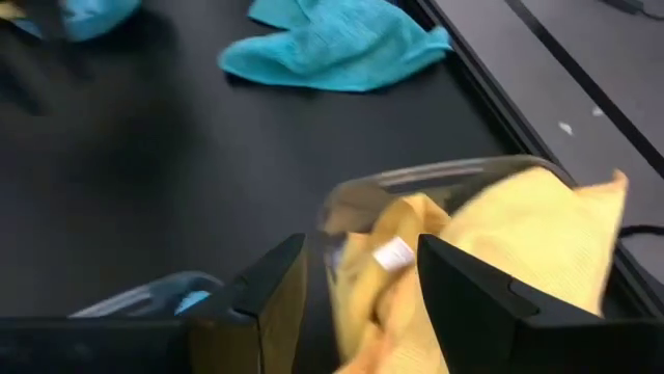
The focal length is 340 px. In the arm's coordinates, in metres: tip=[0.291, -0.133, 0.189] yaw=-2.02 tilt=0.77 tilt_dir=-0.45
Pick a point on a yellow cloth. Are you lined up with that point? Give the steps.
Yellow cloth: at (535, 228)
Spot straight below the gripper: (350, 290)
Error right in the image ≈ 0.106 m
Error up in the image ≈ 0.030 m
Image right, in the arm's axes = (cos(yaw), sin(yaw)) = (cos(-2.02), sin(-2.02)) = (-0.434, -0.901)
Image up, in the arm's axes = (-sin(yaw), cos(yaw)) = (0.901, -0.434)
Move = error right * image right + error up * image up = 0.106 * (-0.434, -0.901) + 0.030 * (0.901, -0.434) = (-0.019, -0.109) m
New position = tip + move = (0.291, -0.133) + (-0.019, -0.109) = (0.272, -0.242) m
Length of the move = sqrt((-0.019)^2 + (-0.109)^2) = 0.111 m
Lined up (within 0.02 m)? 0.111 >= 0.02, so no
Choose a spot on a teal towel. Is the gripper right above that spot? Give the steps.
Teal towel: at (354, 46)
Spot straight below the gripper: (350, 290)
Error right in the image ≈ 0.010 m
Error up in the image ≈ 0.251 m
Image right, in the arm's axes = (cos(yaw), sin(yaw)) = (cos(-2.02), sin(-2.02)) = (-0.434, -0.901)
Image up, in the arm's axes = (-sin(yaw), cos(yaw)) = (0.901, -0.434)
Move = error right * image right + error up * image up = 0.010 * (-0.434, -0.901) + 0.251 * (0.901, -0.434) = (0.222, -0.118) m
New position = tip + move = (0.291, -0.133) + (0.222, -0.118) = (0.513, -0.251) m
Length of the move = sqrt(0.222^2 + (-0.118)^2) = 0.251 m
Lined up (within 0.02 m)? 0.251 >= 0.02, so no
